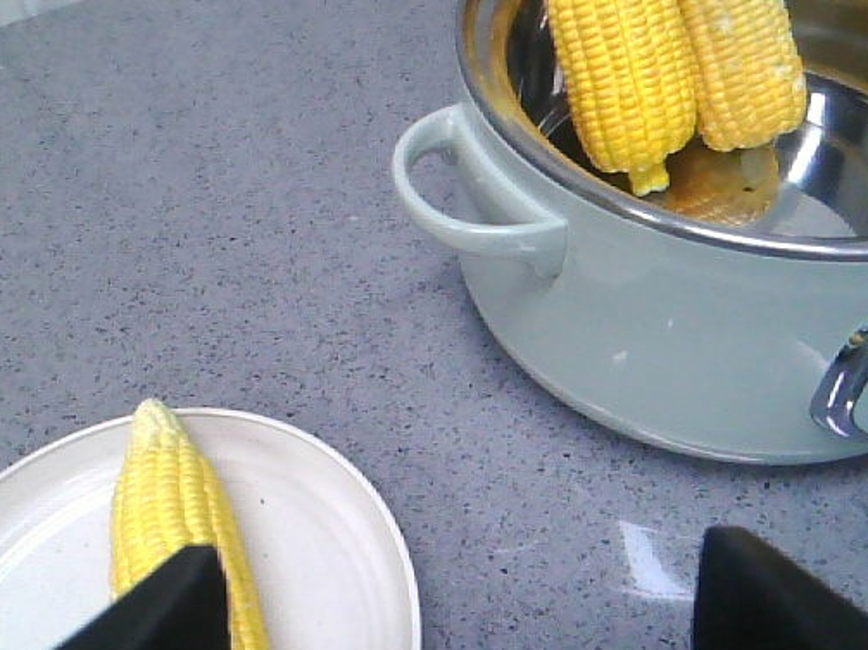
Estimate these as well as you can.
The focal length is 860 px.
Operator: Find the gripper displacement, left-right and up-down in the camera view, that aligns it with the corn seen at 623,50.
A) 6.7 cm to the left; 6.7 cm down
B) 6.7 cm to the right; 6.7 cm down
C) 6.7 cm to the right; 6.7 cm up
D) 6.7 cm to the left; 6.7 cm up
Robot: C) 6.7 cm to the right; 6.7 cm up
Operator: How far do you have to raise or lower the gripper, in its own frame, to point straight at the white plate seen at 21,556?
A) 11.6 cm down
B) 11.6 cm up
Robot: A) 11.6 cm down
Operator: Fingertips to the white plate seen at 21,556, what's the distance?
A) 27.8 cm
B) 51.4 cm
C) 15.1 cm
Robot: A) 27.8 cm
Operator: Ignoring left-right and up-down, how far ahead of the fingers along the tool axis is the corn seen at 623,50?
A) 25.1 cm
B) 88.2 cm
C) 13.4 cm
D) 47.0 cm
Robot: A) 25.1 cm
